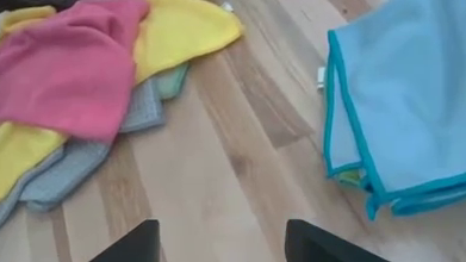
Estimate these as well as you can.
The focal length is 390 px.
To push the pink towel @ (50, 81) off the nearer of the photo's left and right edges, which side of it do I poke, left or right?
Right.
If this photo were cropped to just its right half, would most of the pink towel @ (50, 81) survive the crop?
No.
